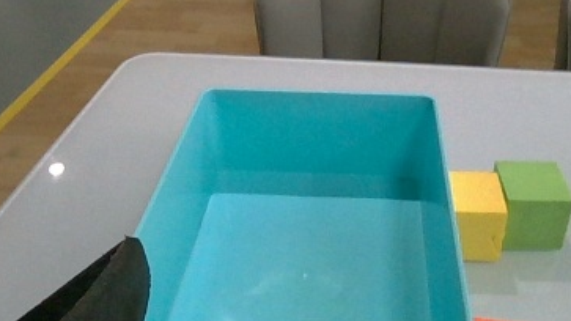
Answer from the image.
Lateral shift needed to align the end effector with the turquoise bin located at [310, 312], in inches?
1.2 to the left
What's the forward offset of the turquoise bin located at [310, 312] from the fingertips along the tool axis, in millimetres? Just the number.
301
